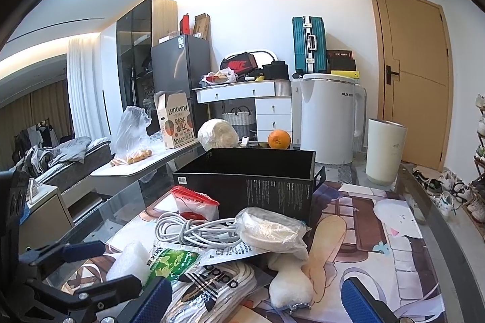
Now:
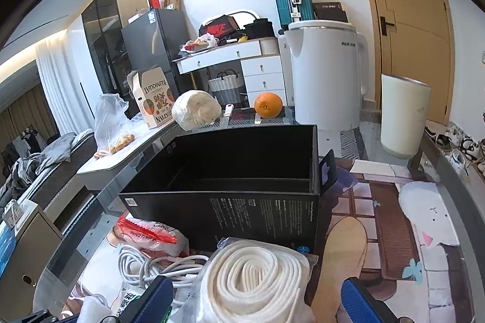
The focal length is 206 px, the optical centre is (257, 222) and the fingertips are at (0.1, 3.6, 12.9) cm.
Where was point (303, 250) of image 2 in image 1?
[302, 221]
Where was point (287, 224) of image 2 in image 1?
[292, 201]
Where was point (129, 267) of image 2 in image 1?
[166, 229]
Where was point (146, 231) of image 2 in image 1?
[198, 196]
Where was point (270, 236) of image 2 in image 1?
[280, 210]
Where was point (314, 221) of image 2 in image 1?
[309, 200]
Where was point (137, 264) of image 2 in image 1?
[175, 226]
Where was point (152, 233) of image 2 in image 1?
[202, 196]
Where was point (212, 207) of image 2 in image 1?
[246, 186]
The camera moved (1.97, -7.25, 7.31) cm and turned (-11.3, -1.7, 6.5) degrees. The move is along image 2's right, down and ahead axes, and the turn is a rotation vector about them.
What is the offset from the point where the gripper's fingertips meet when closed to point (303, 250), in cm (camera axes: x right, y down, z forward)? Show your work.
Same point in image 1: (302, 221)
Lens distortion: small
Corrected for the turn = (302, 221) rotated by (11.3, 1.7, -6.5) degrees = (307, 174)
Shift in y = 174 − 250 = -76 px
Pixels from centre = 174 − 222 = -48 px
Depth = (focal length × move down − pixels from centre × move ahead) ÷ shift = (206 × (-7.25) − (-48) × 7.31) ÷ (-76) = (-1493.5 − (-350.88)) ÷ (-76) = -1142.62 ÷ (-76) = 15.0 cm
Right of the camera ≈ 3.5 cm
Down from the camera ≈ 2.1 cm
Offset = (right, down, depth) − fingertips = (3.5, 2.1, 15.0) − (0.1, 3.6, 12.9) = (3.4, -1.5, 2.1) cm
Between the fingers? no
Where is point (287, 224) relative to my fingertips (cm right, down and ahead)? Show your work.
Same point in image 1: (292, 201)
Lens distortion: small
Corrected for the turn = (292, 201) rotated by (11.3, 1.7, -6.5) degrees = (295, 154)
Shift in y = 154 − 224 = -70 px
Pixels from centre = 154 − 222 = -68 px
Depth = (focal length × move down − pixels from centre × move ahead) ÷ shift = (206 × (-7.25) − (-68) × 7.31) ÷ (-70) = (-1493.5 − (-497.08)) ÷ (-70) = -996.42 ÷ (-70) = 14.2 cm
Right of the camera = (x − centre x) × depth ÷ focal length = (287 − 257) × 14.2 ÷ 206 = 2.1 cm
Down from the camera = (y − centre y) × depth ÷ focal length = (224 − 222) × 14.2 ÷ 206 = 0.1 cm
Offset = (right, down, depth) − fingertips = (2.1, 0.1, 14.2) − (0.1, 3.6, 12.9) = (2.0, -3.5, 1.3) cm
Between the fingers? no
